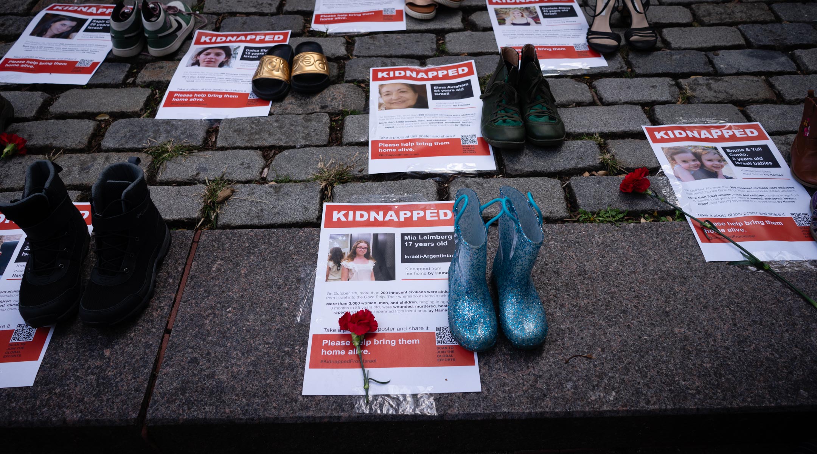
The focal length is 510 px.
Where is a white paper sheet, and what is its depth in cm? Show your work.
Pixel: (390, 301)
Opposite edges: (386, 205), (390, 393)
Size in the image = sqrt((390 - 386)^2 + (393 - 205)^2) = 188 px
True size: about 34.0 cm
Distance = focal length * true size / size in the image = 510 * 34.0 / 188 = 92.2 cm
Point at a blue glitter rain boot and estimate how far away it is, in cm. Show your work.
Pixel: (519, 269)
Opposite edges: (516, 189), (522, 348)
Size in the image = sqrt((522 - 516)^2 + (348 - 189)^2) = 159 px
True size: about 26.2 cm
Distance = focal length * true size / size in the image = 510 * 26.2 / 159 = 84.0 cm
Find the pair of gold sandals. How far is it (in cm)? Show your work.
Pixel: (291, 71)
Opposite edges: (252, 83), (325, 60)
Size in the image = sqrt((325 - 252)^2 + (83 - 60)^2) = 77 px
True size: about 19.3 cm
Distance = focal length * true size / size in the image = 510 * 19.3 / 77 = 127.8 cm
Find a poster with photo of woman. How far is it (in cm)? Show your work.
Pixel: (220, 76)
Opposite edges: (156, 117), (288, 30)
Size in the image = sqrt((288 - 156)^2 + (117 - 30)^2) = 158 px
True size: about 41.5 cm
Distance = focal length * true size / size in the image = 510 * 41.5 / 158 = 134.0 cm
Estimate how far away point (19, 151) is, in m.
1.171
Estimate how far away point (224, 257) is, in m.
1.003
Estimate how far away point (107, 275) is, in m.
0.897
